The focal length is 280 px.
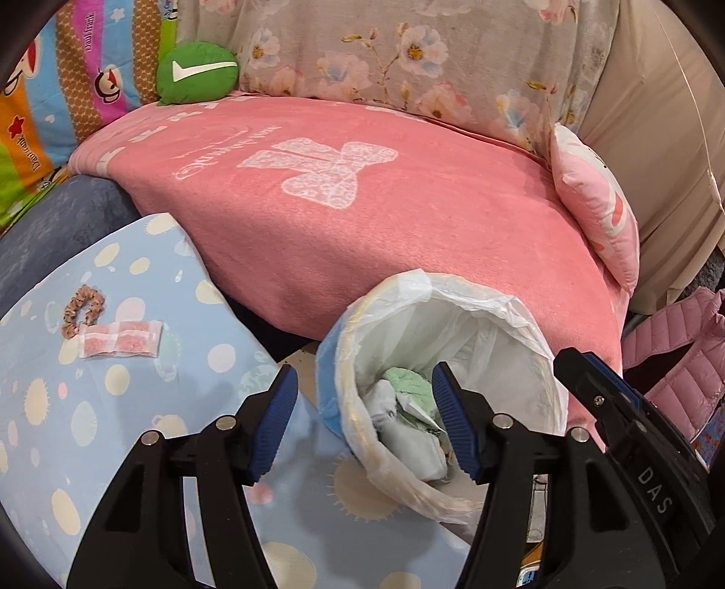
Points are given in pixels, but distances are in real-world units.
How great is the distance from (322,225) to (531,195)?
0.465 meters

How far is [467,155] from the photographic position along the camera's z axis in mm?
583

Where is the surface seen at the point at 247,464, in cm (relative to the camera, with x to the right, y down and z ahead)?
(-3.3, 4.8, 6.4)

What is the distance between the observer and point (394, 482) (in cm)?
16.0

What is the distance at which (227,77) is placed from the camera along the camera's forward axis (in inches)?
29.74

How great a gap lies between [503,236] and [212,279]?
1.664ft

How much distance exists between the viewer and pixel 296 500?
0.551 ft

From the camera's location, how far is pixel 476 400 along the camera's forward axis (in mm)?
90

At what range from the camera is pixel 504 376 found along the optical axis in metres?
0.314

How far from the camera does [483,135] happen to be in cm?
72.3

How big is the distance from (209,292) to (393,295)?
203 mm

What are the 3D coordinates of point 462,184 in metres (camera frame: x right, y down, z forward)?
(0.184, -0.204, 0.467)

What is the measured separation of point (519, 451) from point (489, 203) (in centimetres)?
46.1

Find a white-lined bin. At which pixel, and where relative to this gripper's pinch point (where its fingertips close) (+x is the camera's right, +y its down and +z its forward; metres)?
(476, 317), offset (0.139, -0.006, 0.193)

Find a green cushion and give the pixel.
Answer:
(196, 72)

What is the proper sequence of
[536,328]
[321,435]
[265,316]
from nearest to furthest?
[321,435] → [536,328] → [265,316]

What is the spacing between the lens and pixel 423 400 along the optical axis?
0.389 m

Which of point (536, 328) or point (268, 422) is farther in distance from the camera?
point (536, 328)

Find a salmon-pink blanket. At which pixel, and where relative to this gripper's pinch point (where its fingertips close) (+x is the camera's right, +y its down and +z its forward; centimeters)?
[407,218], offset (6.0, -13.7, 23.4)

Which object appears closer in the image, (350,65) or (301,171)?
(301,171)
